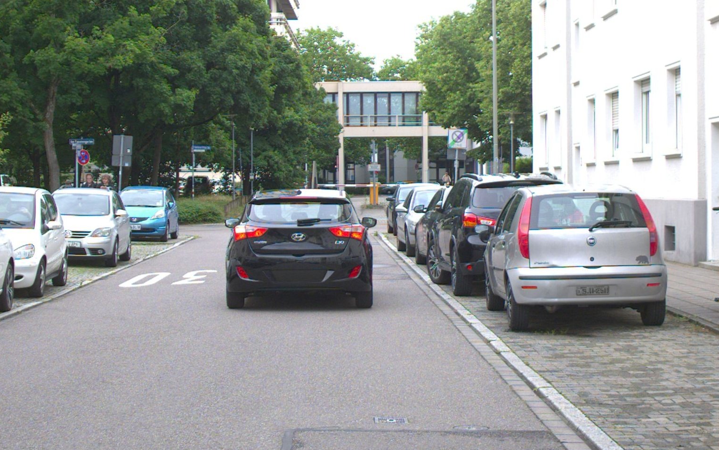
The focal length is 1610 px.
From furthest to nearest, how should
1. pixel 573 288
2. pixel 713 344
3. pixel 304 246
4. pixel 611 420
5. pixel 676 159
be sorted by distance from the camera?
1. pixel 676 159
2. pixel 304 246
3. pixel 573 288
4. pixel 713 344
5. pixel 611 420

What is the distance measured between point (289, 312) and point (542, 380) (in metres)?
7.15

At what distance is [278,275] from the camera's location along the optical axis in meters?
18.6

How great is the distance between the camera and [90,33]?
6347cm

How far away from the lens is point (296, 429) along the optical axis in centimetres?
1013

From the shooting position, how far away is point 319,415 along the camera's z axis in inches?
425

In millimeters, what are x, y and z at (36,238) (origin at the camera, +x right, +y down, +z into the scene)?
(-4746, 201, 23587)

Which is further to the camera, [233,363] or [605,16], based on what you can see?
[605,16]

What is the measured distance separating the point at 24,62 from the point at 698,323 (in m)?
48.6

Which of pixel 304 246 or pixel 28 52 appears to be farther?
pixel 28 52

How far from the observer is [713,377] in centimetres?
1272

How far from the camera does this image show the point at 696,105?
26333 millimetres

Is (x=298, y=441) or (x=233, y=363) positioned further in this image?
(x=233, y=363)

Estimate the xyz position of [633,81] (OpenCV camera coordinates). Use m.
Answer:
(5.39, -2.80, 31.85)

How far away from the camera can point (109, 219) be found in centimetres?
3224

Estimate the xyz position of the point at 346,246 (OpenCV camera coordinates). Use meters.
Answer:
(-0.15, 0.25, 18.80)

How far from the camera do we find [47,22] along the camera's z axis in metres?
63.2

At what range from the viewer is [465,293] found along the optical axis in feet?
74.6

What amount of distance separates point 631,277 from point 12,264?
7.92 m

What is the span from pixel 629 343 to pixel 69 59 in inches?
1907

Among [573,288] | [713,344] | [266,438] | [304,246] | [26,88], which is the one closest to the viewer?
[266,438]

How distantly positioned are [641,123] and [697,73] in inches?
190

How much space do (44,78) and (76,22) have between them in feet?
21.5
